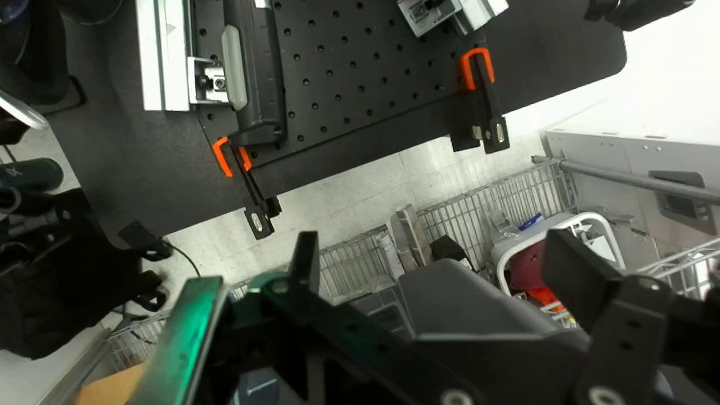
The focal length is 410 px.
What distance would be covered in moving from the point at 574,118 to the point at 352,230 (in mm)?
704

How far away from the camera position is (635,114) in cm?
108.4

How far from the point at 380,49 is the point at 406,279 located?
0.254m

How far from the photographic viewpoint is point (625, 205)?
0.966 m

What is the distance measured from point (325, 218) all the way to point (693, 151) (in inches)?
33.31

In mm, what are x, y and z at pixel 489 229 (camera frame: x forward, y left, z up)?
(1180, -373, -78)

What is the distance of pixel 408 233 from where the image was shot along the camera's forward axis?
109.9 centimetres

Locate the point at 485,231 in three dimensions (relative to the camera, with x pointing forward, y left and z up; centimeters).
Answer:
(118.2, -36.2, -8.3)

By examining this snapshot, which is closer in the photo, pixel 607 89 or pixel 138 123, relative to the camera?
pixel 138 123

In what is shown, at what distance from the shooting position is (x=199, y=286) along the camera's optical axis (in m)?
0.108

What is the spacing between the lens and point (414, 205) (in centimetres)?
121.0

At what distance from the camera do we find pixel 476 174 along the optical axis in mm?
1208

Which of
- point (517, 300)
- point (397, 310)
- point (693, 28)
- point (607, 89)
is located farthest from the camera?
point (607, 89)

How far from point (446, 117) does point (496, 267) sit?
0.693 meters

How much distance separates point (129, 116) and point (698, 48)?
1232 millimetres

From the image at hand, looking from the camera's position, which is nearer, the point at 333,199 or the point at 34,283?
the point at 34,283

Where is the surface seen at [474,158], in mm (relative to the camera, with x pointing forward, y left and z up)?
(1199, -336, 129)

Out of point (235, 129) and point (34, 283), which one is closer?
point (235, 129)

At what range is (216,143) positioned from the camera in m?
0.411

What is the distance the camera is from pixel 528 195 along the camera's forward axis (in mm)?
1166

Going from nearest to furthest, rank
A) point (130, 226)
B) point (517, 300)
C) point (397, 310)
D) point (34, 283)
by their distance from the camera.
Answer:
point (397, 310) < point (517, 300) < point (130, 226) < point (34, 283)

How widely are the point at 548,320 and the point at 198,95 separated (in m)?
0.352

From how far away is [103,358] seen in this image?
3.700ft
